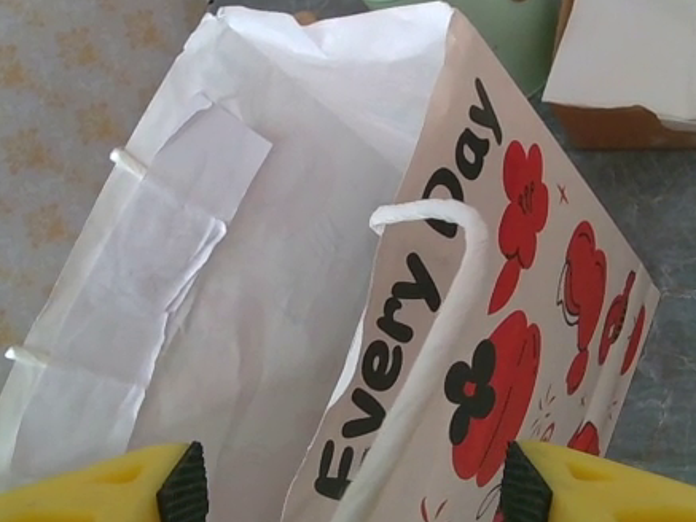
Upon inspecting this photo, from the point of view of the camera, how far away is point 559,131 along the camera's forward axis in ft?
1.407

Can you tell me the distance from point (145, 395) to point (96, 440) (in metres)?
0.024

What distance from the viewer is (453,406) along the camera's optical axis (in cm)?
18.0

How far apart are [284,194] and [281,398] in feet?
0.337

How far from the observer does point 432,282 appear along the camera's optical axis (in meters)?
0.166

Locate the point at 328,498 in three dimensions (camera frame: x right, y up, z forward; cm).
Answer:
(-0.5, -5.7, 15.0)

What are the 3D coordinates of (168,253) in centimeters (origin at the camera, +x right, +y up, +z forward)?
(-7.1, 0.3, 24.7)

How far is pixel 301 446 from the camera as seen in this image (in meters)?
0.324

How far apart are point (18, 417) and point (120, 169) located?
0.095 m

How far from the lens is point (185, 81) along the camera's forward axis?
9.05 inches

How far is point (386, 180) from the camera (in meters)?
0.310

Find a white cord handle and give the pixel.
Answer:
(402, 400)

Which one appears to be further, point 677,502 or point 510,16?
point 510,16

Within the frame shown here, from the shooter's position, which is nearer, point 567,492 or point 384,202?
point 567,492

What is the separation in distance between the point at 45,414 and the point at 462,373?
0.497 ft

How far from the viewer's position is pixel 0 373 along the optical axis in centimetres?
75.8

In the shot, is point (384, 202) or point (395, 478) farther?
point (384, 202)

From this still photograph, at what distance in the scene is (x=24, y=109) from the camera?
0.721 meters
